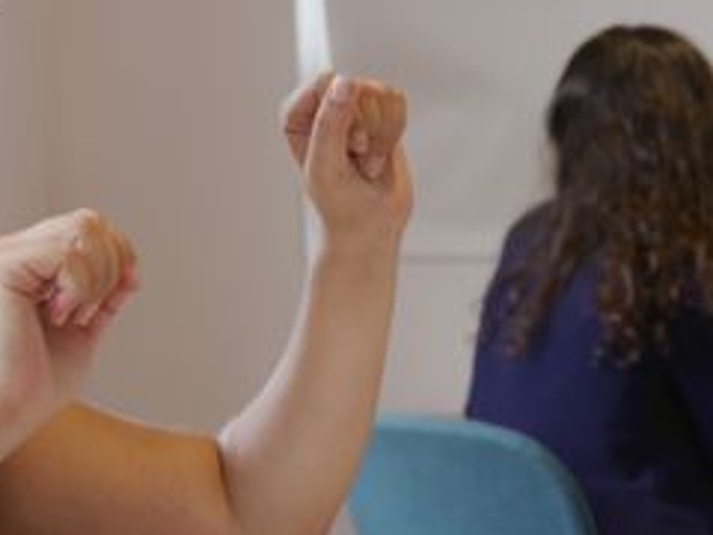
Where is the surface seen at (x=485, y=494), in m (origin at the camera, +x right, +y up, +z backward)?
(0.13, -0.23, -2.53)

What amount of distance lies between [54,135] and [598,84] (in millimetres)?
1231

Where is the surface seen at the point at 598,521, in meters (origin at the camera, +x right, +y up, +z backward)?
(0.26, -0.27, -2.63)

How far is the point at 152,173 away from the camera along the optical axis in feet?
12.3

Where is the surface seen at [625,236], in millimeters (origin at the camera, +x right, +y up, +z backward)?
(291, 34, -2671)

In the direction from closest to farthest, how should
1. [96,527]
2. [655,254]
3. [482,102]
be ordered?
[96,527], [655,254], [482,102]

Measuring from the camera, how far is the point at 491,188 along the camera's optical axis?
3585mm

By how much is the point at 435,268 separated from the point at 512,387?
91 cm

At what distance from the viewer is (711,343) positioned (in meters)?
2.64

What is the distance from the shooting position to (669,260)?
2.64 metres

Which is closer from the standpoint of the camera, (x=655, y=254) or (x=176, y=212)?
(x=655, y=254)

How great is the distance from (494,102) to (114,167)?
0.61 metres

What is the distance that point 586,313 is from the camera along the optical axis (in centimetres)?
267

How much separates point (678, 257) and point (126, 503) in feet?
4.59

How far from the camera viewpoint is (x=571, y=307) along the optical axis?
2.69 m

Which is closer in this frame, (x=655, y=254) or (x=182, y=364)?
(x=655, y=254)

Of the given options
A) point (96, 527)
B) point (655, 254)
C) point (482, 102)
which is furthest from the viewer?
point (482, 102)

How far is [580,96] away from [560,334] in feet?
0.93

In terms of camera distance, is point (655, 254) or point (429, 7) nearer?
point (655, 254)

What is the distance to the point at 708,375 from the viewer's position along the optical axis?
264 centimetres

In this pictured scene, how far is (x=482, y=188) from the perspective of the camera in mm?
3587

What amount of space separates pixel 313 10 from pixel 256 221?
0.33m

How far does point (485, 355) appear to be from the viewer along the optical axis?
281 cm
